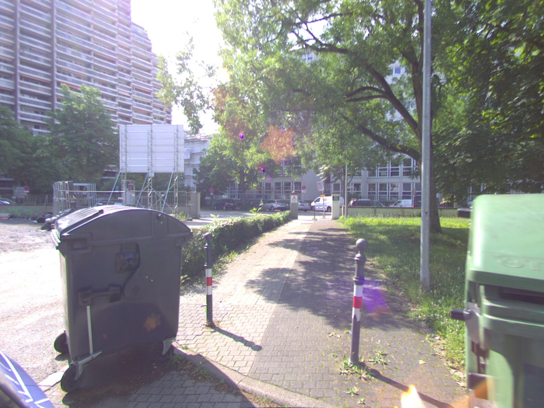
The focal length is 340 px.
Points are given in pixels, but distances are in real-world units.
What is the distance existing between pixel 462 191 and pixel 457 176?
45 centimetres

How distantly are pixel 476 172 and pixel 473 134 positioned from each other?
176 cm

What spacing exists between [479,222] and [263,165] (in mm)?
18039

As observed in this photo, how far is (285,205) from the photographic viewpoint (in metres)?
53.4

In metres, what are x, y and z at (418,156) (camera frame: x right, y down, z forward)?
(5.15, -1.63, 11.73)

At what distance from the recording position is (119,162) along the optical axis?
102 ft

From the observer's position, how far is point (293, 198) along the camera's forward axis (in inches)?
2311

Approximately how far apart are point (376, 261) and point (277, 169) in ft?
25.4

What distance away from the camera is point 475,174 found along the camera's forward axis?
15101mm

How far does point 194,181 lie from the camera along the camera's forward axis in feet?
204

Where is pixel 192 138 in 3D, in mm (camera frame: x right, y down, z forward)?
(-5772, -4603, 24914)

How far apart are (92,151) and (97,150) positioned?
4.54m

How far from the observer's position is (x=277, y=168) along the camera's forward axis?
42.4 feet

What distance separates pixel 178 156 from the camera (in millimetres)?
24993

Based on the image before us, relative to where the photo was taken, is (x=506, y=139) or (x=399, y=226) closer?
(x=506, y=139)

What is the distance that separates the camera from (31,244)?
13533 mm

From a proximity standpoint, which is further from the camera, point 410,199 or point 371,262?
point 410,199

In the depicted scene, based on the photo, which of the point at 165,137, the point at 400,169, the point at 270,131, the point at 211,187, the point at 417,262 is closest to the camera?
the point at 417,262

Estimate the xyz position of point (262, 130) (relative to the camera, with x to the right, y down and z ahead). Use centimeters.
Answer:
(-22, -179, 853)

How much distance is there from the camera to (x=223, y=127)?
7.29 m

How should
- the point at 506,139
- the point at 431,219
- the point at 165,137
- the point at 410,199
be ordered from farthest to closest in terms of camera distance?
1. the point at 410,199
2. the point at 165,137
3. the point at 431,219
4. the point at 506,139

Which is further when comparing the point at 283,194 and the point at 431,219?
the point at 283,194

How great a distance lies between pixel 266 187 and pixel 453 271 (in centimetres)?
4930
